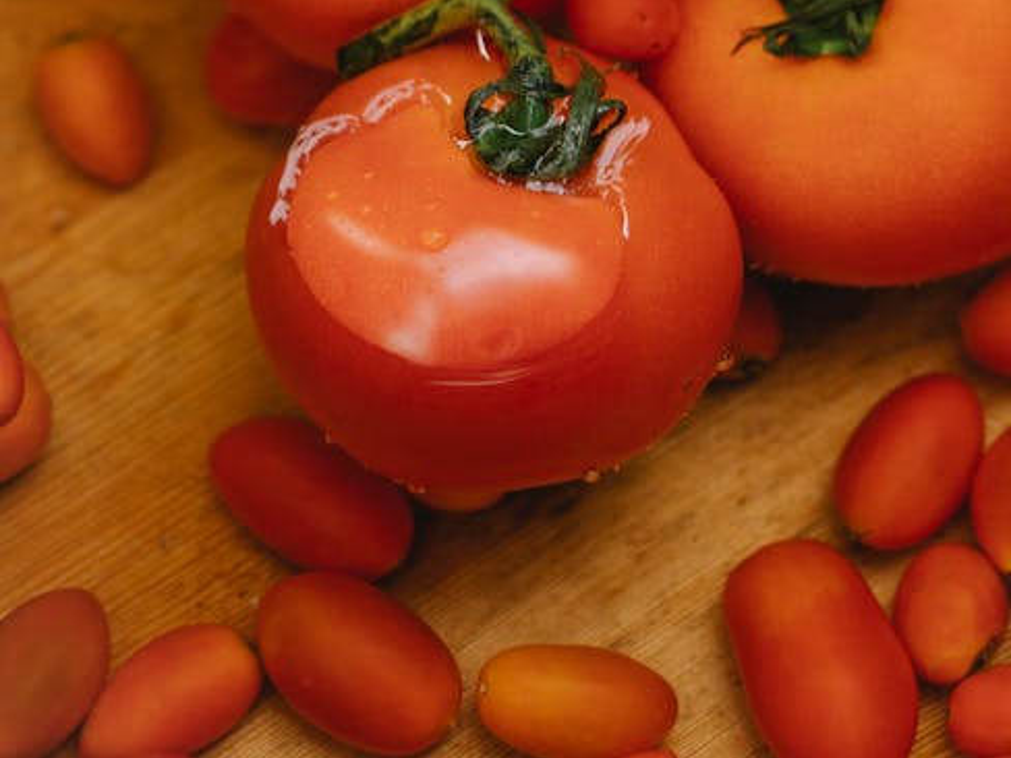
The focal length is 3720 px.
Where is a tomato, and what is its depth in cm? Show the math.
Position in the image: (485, 284)
Edge pixels: (247, 239), (728, 332)
Span in the image = sqrt((728 - 247)^2 + (332 - 239)^2) = 490 px
Actual span: about 6.3 cm
Distance from the camera = focal length * actual span / span in the image = 3720 * 6.3 / 490 = 47.8 cm
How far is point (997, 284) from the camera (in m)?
0.523
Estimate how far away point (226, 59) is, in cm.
54.6
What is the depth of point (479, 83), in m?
0.493
